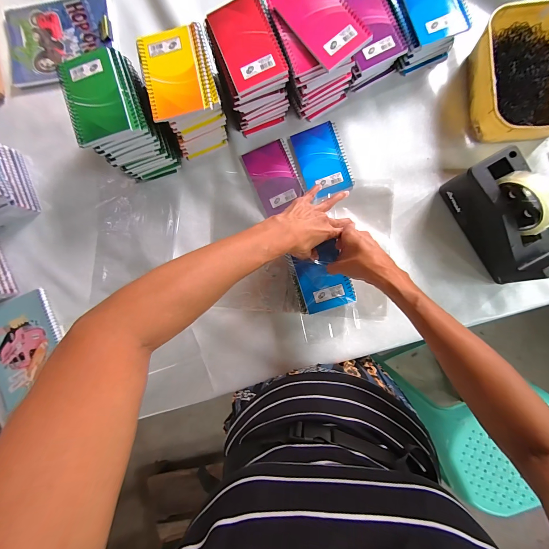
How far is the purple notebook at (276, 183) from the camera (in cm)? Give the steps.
Endpoints: (259, 147), (286, 208)
Physical size ≈ 12.7 cm
Size in pixels = √((286 − 259)² + (208 − 147)²) = 67 px
Focal length ≈ 260 px
Distance from the camera = focal length × physical size / size in pixels = 260 × 12.7 / 67 = 49.3 cm
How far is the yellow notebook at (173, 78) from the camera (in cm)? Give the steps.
Endpoints: (167, 30), (188, 114)
Physical size ≈ 13.2 cm
Size in pixels = √((188 − 167)² + (114 − 30)²) = 87 px
Distance from the camera = focal length × physical size / size in pixels = 260 × 13.2 / 87 = 39.4 cm
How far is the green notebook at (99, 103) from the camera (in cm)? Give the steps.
Endpoints: (81, 54), (106, 139)
Physical size ≈ 13.2 cm
Size in pixels = √((106 − 81)² + (139 − 54)²) = 89 px
Distance from the camera = focal length × physical size / size in pixels = 260 × 13.2 / 89 = 38.6 cm
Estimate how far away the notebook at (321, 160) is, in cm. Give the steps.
Endpoints: (309, 128), (333, 194)
Physical size ≈ 13.2 cm
Size in pixels = √((333 − 309)² + (194 − 128)²) = 70 px
Distance from the camera = focal length × physical size / size in pixels = 260 × 13.2 / 70 = 49.0 cm
